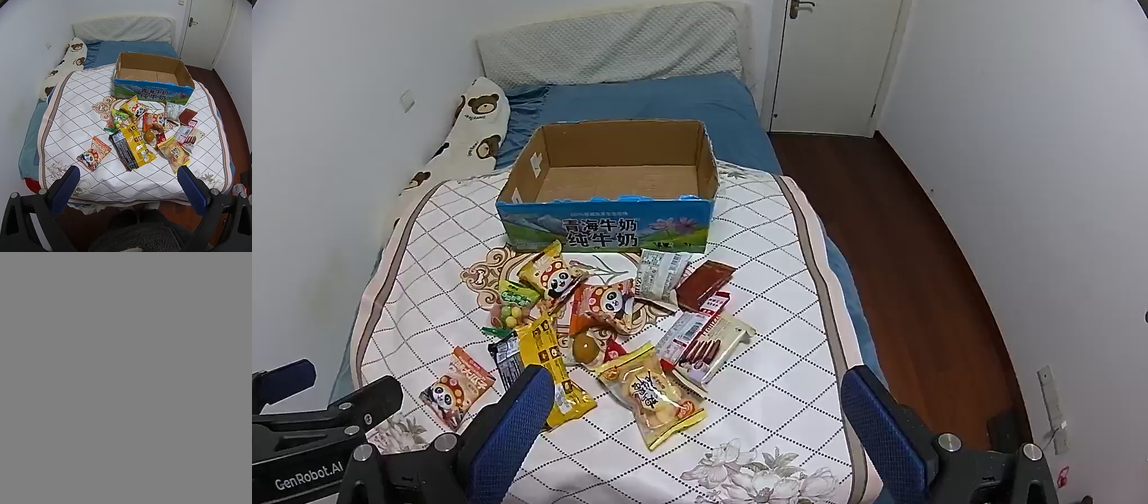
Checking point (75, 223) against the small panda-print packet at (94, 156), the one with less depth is the small panda-print packet at (94, 156).
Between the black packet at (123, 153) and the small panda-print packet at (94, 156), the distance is 0.095 m.
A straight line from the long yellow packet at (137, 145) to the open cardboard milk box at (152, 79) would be 0.349 m long.
